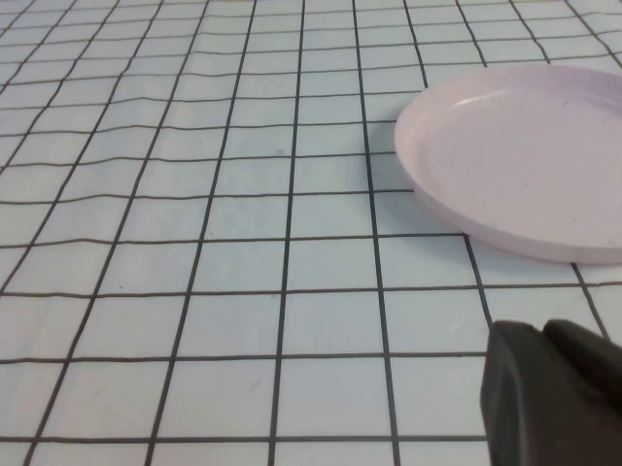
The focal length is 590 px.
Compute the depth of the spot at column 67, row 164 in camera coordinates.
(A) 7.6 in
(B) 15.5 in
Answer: B
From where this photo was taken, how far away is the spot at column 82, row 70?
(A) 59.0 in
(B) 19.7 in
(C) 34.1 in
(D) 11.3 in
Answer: B
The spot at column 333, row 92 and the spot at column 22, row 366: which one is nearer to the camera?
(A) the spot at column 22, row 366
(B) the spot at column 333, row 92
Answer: A
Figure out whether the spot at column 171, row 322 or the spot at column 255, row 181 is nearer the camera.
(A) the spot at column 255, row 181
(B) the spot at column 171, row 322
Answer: B
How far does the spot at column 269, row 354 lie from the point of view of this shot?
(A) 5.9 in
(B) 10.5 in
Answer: B
